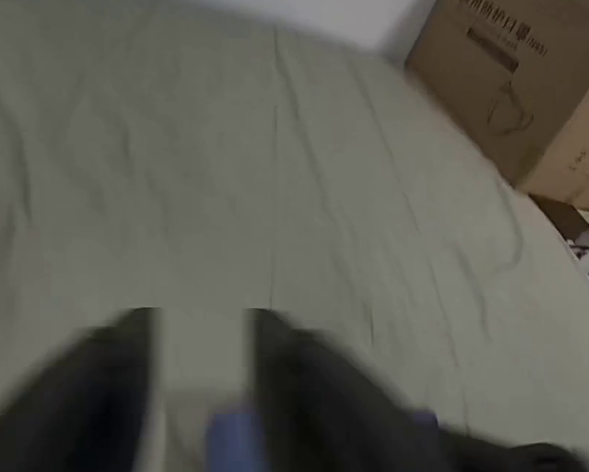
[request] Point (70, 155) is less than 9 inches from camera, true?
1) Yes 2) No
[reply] 2)
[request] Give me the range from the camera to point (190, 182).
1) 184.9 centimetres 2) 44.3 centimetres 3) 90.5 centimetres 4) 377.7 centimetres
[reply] 2)
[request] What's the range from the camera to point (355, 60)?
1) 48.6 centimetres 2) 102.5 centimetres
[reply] 2)
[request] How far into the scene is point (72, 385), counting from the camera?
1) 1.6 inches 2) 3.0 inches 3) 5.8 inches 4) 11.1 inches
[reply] 2)
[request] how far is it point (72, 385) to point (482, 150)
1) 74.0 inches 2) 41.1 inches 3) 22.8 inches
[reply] 2)
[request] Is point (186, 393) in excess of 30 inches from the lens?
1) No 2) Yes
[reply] 1)
